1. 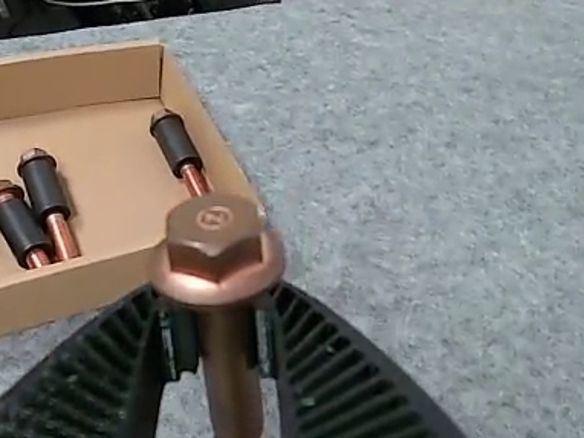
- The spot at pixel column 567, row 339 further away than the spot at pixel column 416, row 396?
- Yes
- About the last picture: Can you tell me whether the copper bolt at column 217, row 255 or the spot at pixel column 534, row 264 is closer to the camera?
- The copper bolt at column 217, row 255
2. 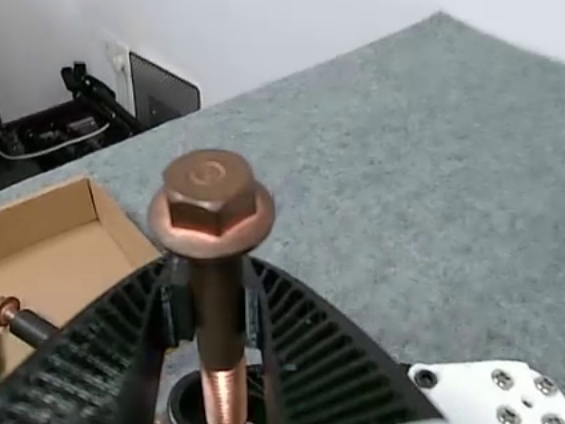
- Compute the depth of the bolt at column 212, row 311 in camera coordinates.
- 0.124 m
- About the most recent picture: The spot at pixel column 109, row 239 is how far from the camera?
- 0.477 m
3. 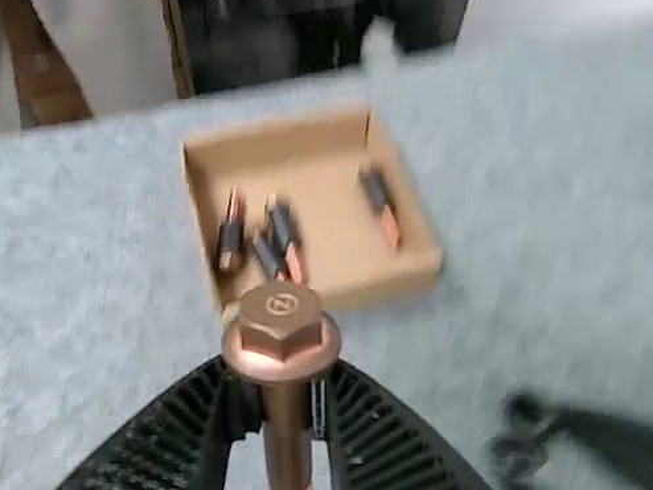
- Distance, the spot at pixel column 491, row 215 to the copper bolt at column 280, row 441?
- 0.399 m
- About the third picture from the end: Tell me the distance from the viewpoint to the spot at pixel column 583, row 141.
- 0.495 m
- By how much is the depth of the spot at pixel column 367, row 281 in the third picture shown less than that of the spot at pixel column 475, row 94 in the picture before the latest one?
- 0.177 m
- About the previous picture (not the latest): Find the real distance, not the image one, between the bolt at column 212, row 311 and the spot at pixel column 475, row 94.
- 0.550 m
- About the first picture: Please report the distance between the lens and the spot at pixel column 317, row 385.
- 0.101 m
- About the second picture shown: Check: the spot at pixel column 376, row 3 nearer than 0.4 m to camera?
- No
